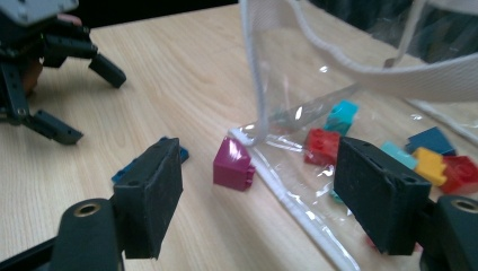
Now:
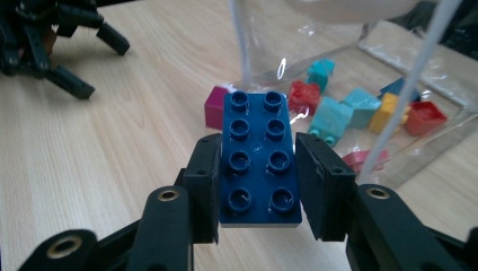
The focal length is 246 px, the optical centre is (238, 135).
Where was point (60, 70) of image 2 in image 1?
[41, 116]
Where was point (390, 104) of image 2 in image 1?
[427, 163]
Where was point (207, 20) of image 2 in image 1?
[212, 46]
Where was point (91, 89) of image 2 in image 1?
[79, 135]
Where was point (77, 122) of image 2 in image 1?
[60, 176]
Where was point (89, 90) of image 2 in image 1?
[76, 137]
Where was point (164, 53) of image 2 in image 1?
[164, 86]
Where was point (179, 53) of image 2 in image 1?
[182, 86]
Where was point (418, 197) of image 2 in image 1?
out of view
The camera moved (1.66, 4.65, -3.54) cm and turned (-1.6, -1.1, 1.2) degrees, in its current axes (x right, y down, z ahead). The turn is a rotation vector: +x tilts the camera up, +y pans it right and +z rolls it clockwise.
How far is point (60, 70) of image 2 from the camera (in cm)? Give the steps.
Same point in image 1: (41, 116)
Lens distortion: small
With the camera's turn undone = (41, 116) rotated by (1.6, 1.1, -1.2) degrees = (48, 113)
Shift in y = 113 − 70 = 43 px
Pixels from centre = 113 − 135 = -22 px
Depth = (focal length × move down − pixels from centre × move ahead) ÷ shift = (246 × 4.65 − (-22) × (-3.54)) ÷ 43 = (1143.9 − 77.88) ÷ 43 = 1066.02 ÷ 43 = 24.8 cm
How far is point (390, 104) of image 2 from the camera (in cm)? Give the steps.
Same point in image 1: (427, 163)
Lens distortion: small
With the camera's turn undone = (427, 163) rotated by (1.6, 1.1, -1.2) degrees = (435, 152)
Shift in y = 152 − 104 = 48 px
Pixels from centre = 152 − 135 = 17 px
Depth = (focal length × move down − pixels from centre × move ahead) ÷ shift = (246 × 4.65 − 17 × (-3.54)) ÷ 48 = (1143.9 − (-60.18)) ÷ 48 = 1204.08 ÷ 48 = 25.1 cm
